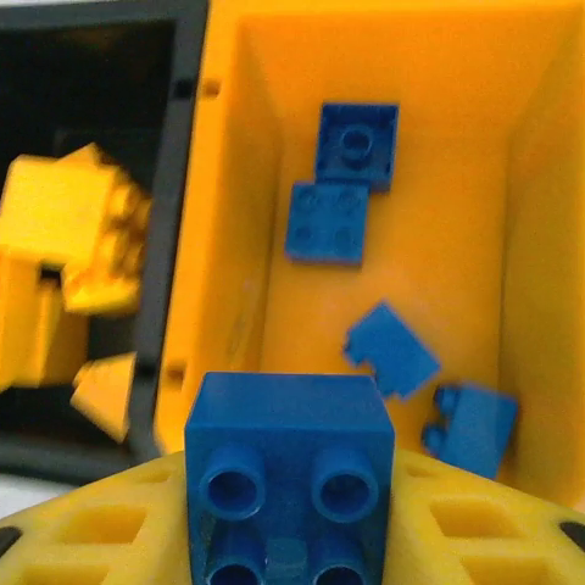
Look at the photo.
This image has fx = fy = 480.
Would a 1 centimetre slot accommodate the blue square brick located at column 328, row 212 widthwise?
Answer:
nope
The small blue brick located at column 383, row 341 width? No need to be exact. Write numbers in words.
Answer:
two centimetres
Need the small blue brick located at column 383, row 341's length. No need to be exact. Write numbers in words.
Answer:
three centimetres
